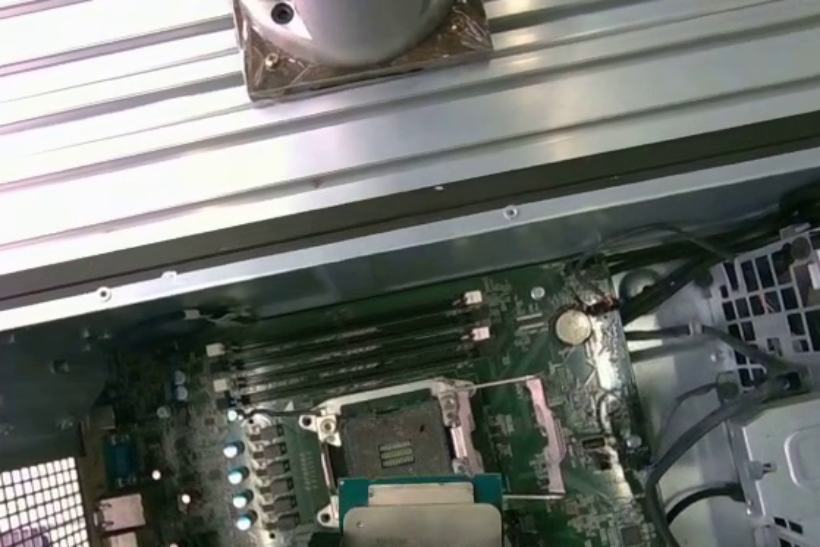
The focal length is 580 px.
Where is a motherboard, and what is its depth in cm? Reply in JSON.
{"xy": [239, 421], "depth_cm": 33.6}
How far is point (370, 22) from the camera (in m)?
0.33
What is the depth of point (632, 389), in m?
0.33
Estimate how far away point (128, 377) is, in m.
0.34
